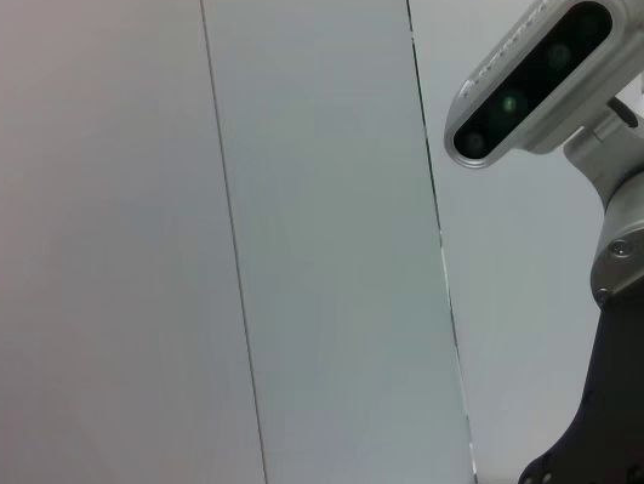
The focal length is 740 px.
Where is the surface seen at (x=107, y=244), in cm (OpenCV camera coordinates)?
(-15.2, 0.2, 52.2)

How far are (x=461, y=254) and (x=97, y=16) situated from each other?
543 millimetres

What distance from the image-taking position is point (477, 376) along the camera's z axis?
0.933 meters

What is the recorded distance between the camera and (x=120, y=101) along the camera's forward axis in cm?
54.4

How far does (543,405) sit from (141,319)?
21.59 inches

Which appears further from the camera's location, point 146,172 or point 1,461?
point 146,172

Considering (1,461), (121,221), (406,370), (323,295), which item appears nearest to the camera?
(1,461)

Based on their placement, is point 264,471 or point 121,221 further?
point 264,471

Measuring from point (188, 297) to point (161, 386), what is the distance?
0.072 m

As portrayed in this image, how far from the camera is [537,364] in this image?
0.891m

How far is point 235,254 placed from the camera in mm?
629

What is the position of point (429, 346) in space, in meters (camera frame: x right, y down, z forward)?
(0.129, 0.125, 0.891)

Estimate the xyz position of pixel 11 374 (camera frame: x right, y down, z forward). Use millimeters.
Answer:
(-191, 81, 455)

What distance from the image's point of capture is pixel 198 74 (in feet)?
2.010

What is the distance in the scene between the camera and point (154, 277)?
0.554 meters

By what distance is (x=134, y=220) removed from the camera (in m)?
0.543

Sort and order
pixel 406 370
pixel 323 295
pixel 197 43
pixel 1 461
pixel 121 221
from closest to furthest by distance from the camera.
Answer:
pixel 1 461
pixel 121 221
pixel 197 43
pixel 323 295
pixel 406 370

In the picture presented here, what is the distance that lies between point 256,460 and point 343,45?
17.25 inches

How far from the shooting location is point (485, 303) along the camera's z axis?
3.000 ft

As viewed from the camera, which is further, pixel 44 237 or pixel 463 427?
pixel 463 427

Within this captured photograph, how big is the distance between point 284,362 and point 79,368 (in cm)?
21.9

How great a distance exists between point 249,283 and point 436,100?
399 mm

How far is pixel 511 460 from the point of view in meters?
0.922
